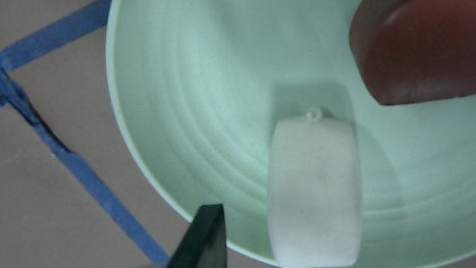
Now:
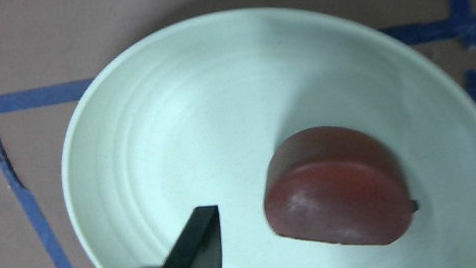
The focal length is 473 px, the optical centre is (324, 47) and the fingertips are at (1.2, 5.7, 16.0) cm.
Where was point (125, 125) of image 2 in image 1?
[170, 38]
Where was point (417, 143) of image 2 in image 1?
out of view
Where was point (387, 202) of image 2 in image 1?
out of view
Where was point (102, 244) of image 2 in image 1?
[178, 184]
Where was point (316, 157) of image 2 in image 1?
out of view
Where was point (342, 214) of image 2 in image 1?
[455, 57]
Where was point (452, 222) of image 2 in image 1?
out of view
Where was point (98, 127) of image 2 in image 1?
[138, 46]
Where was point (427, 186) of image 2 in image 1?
out of view
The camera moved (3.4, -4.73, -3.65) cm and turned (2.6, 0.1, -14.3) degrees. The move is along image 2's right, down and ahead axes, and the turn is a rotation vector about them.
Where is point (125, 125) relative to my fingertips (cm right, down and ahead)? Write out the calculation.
In image 1: (170, 38)
Lens distortion: small
Corrected for the turn = (170, 38) rotated by (-2.6, -0.1, 14.3) degrees = (174, 21)
Disparity in y = 21 - 125 = -104 px
Pixels from centre = 21 - 47 = -26 px
Depth = (focal length * move down - pixels from centre * move ahead) / disparity = (473 * (-4.73) - (-26) * (-3.65)) / (-104) = (-2237.29 - 94.9) / (-104) = -2332.19 / (-104) = 22.4 cm
Right of the camera = (x - centre x) * depth / focal length = (125 - 324) * 22.4 / 473 = -9.4 cm
Down from the camera = (y - centre y) * depth / focal length = (125 - 47) * 22.4 / 473 = 3.7 cm
From the fingertips = (right, down, depth) - fingertips = (-9.4, 3.7, 22.4) - (1.2, 5.7, 16.0) = (-10.6, -2.0, 6.4) cm
Between the fingers? no
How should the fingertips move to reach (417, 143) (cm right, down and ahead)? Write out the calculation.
In image 1: out of view, so can't triangulate
Estimated depth: about 21.6 cm
Right of the camera = (x - centre x) * depth / focal length = (417 - 324) * 21.6 / 473 = 4.2 cm
Down from the camera = (y - centre y) * depth / focal length = (143 - 47) * 21.6 / 473 = 4.4 cm
From the fingertips = (right, down, depth) - fingertips = (4.2, 4.4, 21.6) - (1.2, 5.7, 16.0) = (3.0, -1.3, 5.6) cm
Between the fingers? no
